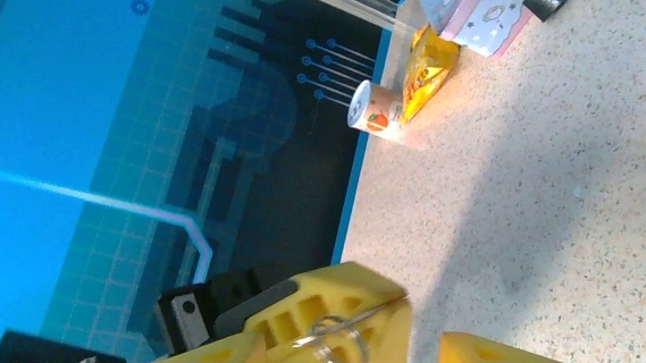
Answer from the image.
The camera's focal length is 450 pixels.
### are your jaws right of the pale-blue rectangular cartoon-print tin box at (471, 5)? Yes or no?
no

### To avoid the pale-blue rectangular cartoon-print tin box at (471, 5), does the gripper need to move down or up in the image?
down

